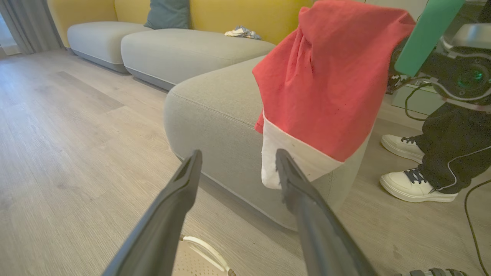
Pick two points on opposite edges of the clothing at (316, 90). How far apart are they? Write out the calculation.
True span: about 14.3 cm
Edges: (256, 65), (376, 115)
Apparent span = sqrt((376 - 256)^2 + (115 - 65)^2) = 130 px
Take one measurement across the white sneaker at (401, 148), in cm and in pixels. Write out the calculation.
True span: about 9.8 cm
Edges: (399, 156), (406, 137)
Apparent span = sqrt((406 - 399)^2 + (156 - 137)^2) = 20 px
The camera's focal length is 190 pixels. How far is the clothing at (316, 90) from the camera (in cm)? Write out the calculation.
Distance from the camera = focal length * true span / apparent span = 190 * 14.3 / 130 = 20.9 cm
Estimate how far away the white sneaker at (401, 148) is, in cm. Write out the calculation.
Distance from the camera = focal length * true span / apparent span = 190 * 9.8 / 20 = 93.1 cm
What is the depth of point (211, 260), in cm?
37.2
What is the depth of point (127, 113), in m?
1.108
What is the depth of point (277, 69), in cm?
21.9
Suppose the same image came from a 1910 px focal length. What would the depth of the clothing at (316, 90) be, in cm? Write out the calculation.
Distance from the camera = focal length * true span / apparent span = 1910 * 14.3 / 130 = 210.1 cm
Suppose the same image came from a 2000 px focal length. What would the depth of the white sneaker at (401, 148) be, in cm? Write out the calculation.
Distance from the camera = focal length * true span / apparent span = 2000 * 9.8 / 20 = 980.0 cm
